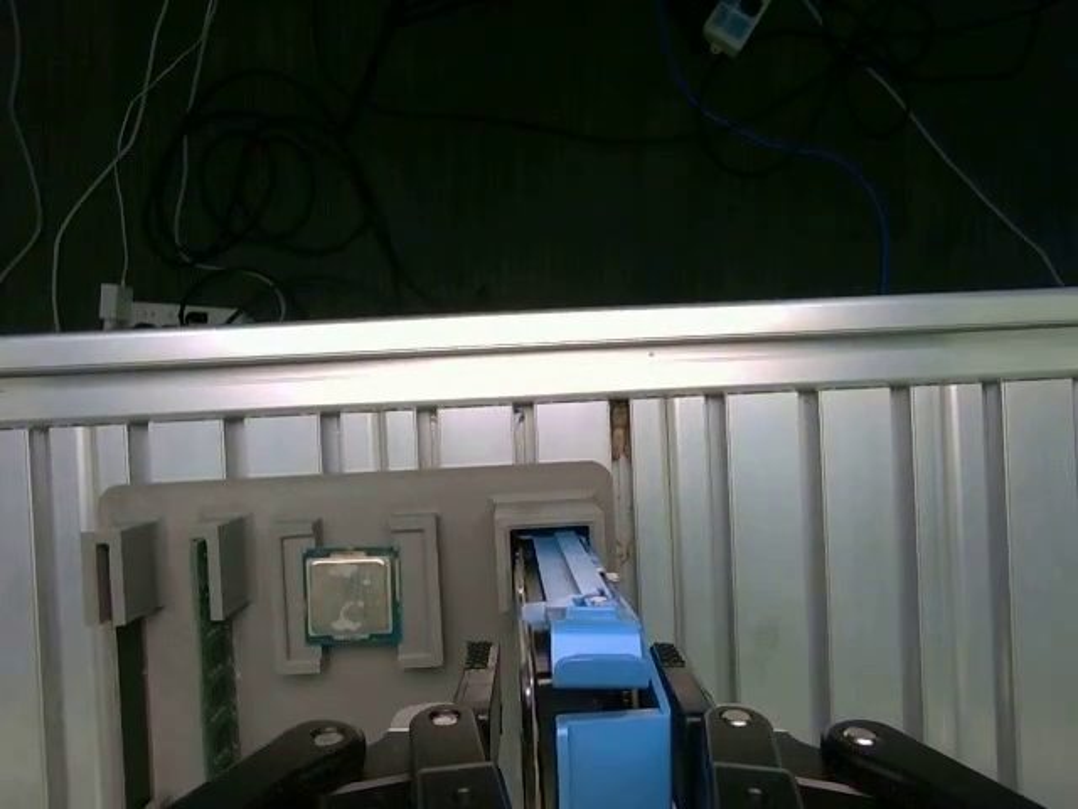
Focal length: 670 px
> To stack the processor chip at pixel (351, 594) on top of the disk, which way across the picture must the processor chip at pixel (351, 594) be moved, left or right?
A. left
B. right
B
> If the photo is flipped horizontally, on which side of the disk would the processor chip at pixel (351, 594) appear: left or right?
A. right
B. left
A
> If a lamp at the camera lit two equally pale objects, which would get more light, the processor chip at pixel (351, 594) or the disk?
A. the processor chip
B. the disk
B
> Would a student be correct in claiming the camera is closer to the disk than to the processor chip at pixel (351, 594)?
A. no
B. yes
B
